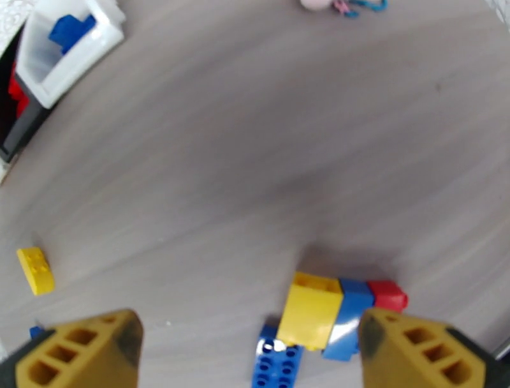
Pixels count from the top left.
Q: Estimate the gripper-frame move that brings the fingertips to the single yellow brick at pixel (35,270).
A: left: 0.253 m / down: 0.089 m / forward: 0.094 m
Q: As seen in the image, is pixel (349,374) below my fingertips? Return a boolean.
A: true
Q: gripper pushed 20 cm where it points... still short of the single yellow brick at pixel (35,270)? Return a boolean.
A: false
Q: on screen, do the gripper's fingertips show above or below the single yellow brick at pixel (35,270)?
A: below
